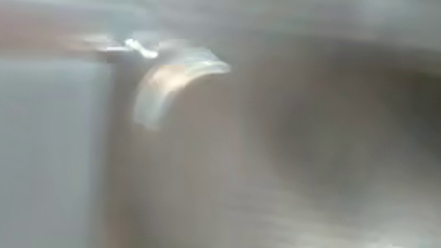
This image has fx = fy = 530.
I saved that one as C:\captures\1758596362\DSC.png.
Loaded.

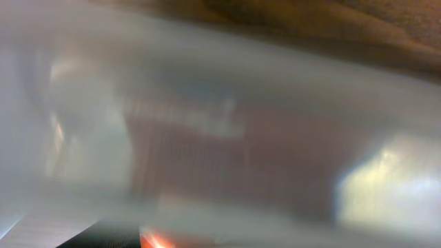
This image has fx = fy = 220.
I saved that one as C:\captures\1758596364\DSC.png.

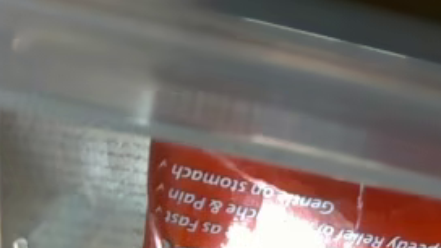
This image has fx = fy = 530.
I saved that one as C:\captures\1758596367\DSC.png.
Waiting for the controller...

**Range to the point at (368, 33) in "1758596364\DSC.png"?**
9.9 centimetres

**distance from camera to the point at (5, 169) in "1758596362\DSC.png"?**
18.4 centimetres

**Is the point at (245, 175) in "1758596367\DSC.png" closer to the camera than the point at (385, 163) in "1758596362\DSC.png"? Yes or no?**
Yes

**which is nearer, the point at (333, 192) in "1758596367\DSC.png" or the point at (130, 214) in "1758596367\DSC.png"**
The point at (333, 192) in "1758596367\DSC.png"

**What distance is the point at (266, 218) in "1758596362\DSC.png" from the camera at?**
14.6 centimetres

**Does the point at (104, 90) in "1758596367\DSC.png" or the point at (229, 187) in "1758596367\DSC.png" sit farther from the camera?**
The point at (104, 90) in "1758596367\DSC.png"

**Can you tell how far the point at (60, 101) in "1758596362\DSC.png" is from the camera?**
17.1 centimetres

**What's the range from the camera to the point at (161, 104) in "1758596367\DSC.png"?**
13.3 centimetres

